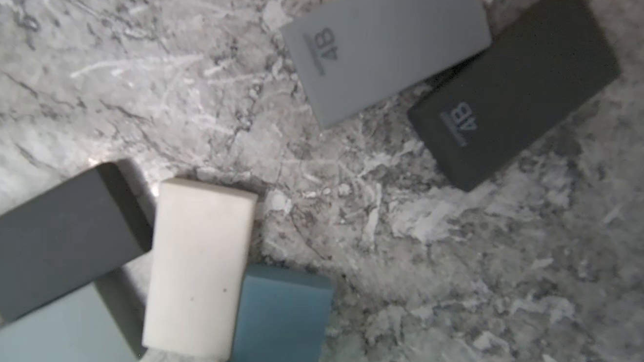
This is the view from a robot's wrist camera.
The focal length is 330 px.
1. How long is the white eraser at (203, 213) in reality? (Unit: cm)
I'd put the white eraser at (203, 213) at 4.7 cm.
